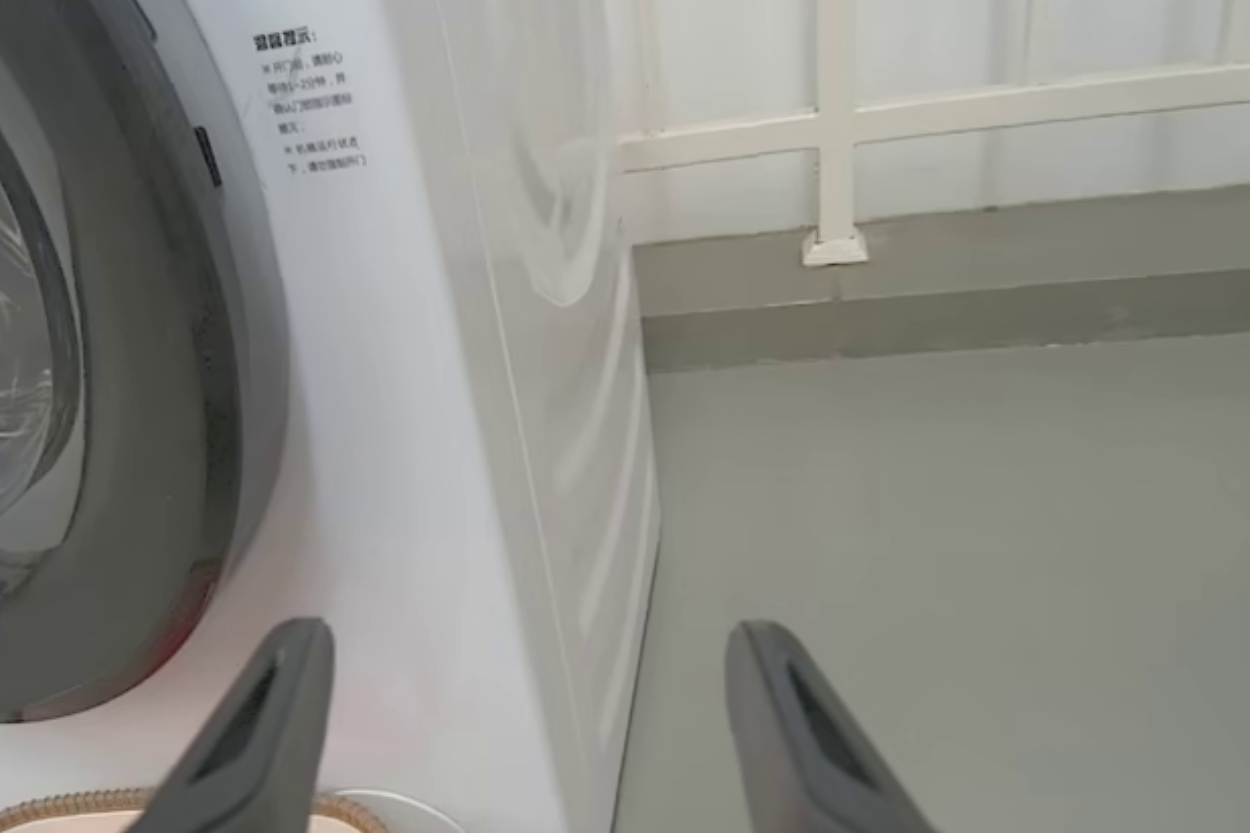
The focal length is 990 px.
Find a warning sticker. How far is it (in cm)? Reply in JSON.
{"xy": [296, 59], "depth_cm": 31.7}
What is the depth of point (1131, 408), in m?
0.897
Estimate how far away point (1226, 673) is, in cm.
61.7
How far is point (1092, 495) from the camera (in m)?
0.801
